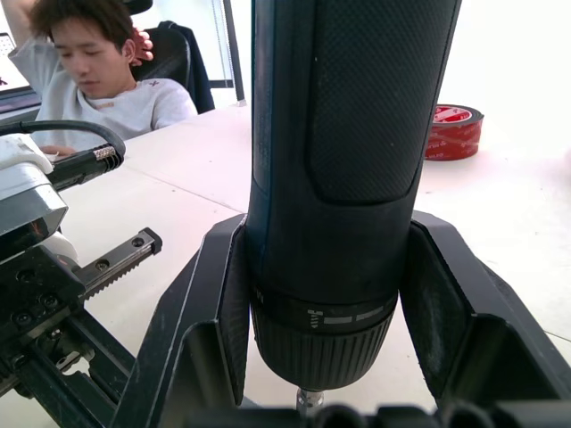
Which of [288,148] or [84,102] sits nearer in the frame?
[288,148]

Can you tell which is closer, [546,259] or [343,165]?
[343,165]

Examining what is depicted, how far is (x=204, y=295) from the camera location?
63 mm

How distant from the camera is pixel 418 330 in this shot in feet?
0.245

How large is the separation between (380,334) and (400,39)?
0.210ft

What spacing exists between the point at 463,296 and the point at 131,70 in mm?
1141

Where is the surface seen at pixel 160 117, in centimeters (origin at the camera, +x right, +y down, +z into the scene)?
(-30.8, -23.9, 89.5)

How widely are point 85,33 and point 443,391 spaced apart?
0.986 m

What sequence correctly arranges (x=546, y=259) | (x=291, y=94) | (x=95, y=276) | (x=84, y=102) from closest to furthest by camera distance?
(x=291, y=94), (x=95, y=276), (x=546, y=259), (x=84, y=102)

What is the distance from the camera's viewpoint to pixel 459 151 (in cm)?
45.8

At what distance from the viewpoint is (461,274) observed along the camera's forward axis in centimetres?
6.4

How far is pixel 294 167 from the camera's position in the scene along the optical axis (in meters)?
0.064

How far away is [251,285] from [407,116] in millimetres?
50

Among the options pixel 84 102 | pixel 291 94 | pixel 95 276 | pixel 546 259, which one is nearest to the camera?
pixel 291 94

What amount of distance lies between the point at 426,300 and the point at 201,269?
0.150 feet

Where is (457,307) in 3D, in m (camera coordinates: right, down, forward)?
(0.031, 0.017, 0.061)

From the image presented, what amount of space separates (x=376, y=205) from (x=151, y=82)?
1014mm

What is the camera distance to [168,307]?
6.2cm

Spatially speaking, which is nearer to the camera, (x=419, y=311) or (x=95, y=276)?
(x=419, y=311)

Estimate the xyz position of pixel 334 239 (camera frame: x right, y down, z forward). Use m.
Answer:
(0.010, 0.005, 0.068)

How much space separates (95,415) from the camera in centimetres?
11.5

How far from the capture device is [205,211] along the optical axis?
0.397 meters

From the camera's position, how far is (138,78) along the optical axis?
1018 millimetres
